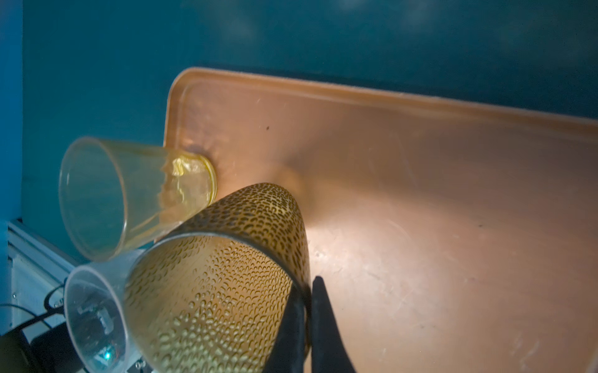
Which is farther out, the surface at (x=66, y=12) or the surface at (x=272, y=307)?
The surface at (x=66, y=12)
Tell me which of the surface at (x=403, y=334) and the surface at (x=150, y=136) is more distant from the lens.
The surface at (x=150, y=136)
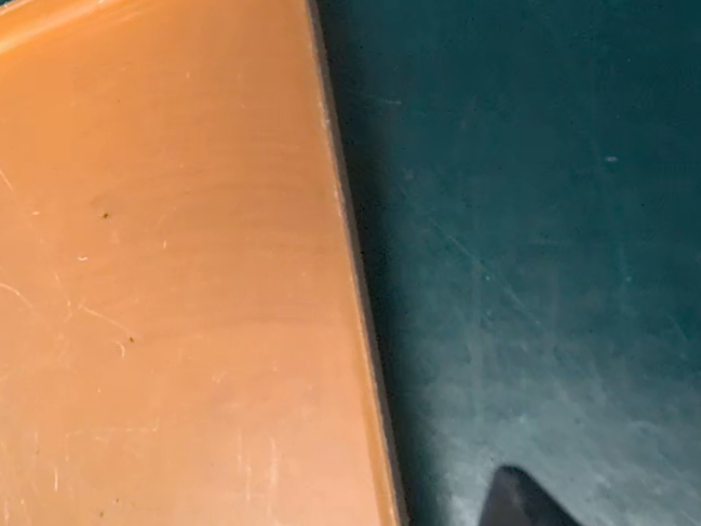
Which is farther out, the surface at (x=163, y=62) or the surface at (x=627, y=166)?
The surface at (x=163, y=62)
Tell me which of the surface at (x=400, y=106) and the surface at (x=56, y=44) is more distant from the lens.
The surface at (x=56, y=44)
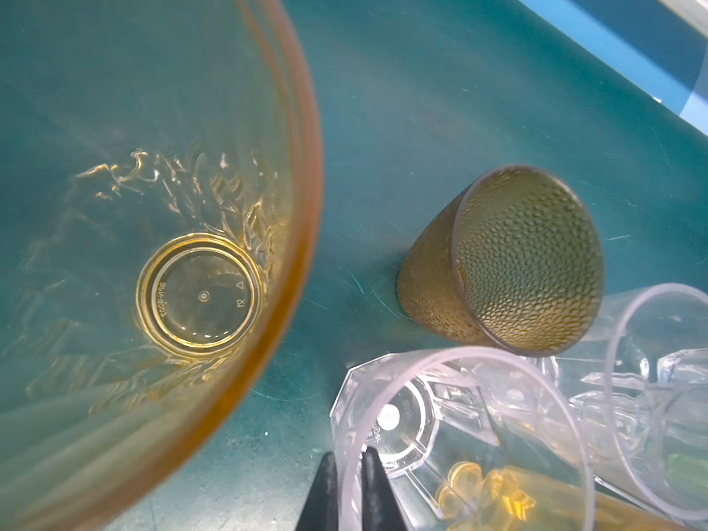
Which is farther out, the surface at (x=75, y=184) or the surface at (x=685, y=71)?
The surface at (x=685, y=71)
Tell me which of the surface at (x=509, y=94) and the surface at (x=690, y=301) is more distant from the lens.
The surface at (x=509, y=94)
